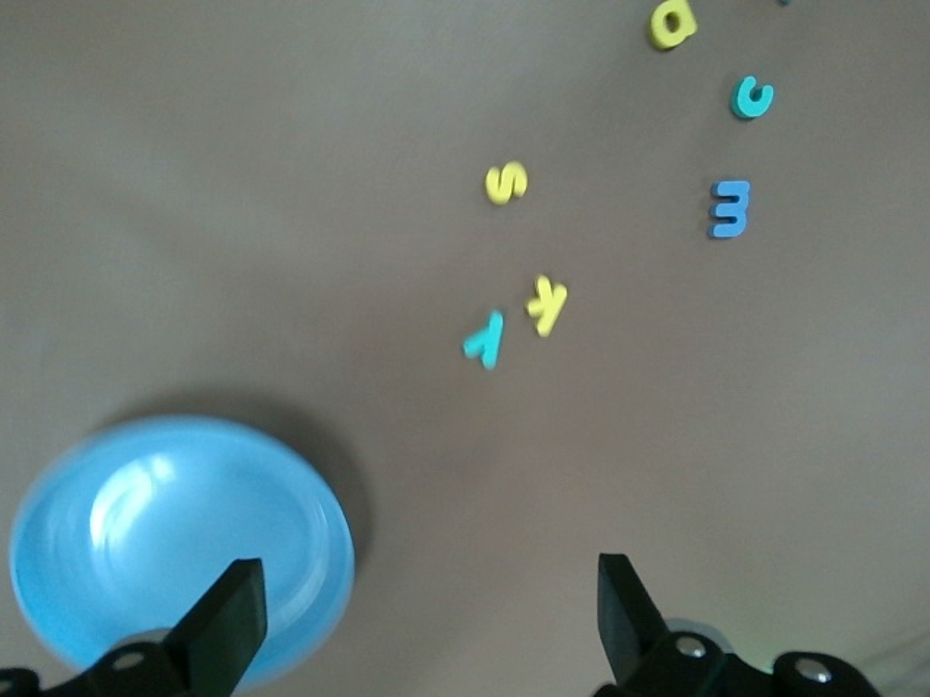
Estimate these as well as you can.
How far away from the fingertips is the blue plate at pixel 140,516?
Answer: The separation between the fingertips and the blue plate at pixel 140,516 measures 28.0 centimetres.
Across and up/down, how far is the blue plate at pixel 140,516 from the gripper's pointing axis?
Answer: In the gripper's frame, pointing the fingers straight at the blue plate at pixel 140,516 calls for a shift of 20.0 centimetres to the left and 5.7 centimetres down.
